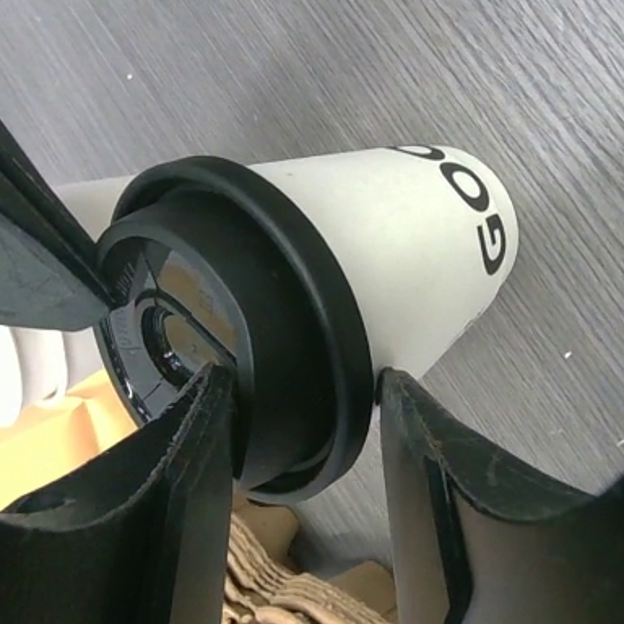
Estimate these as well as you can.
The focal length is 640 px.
**lateral offset of the cup at (374, 259) from the gripper fingers in mm? Number only. Use signs: + is right.**
15

**What distance along the pointing axis separates the jaws from the cup at (374, 259) in mm? Number only.**
21

